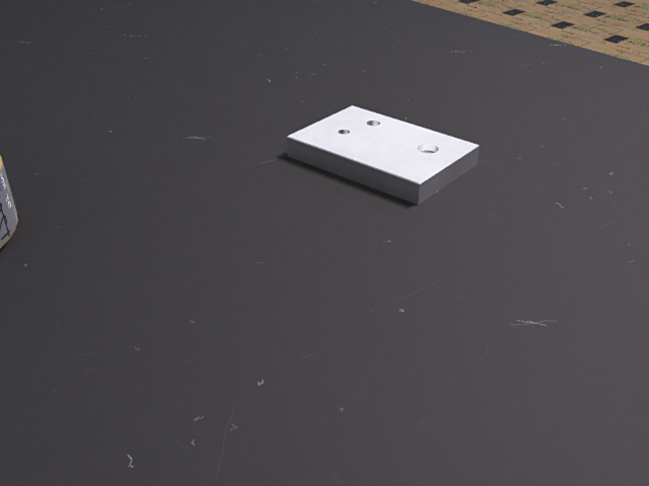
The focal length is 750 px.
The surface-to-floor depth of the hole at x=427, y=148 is 0.4 cm.
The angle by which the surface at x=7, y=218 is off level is 90°.
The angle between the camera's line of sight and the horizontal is 32°.
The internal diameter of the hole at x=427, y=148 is 1.1 cm.
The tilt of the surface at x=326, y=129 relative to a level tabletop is 0°.
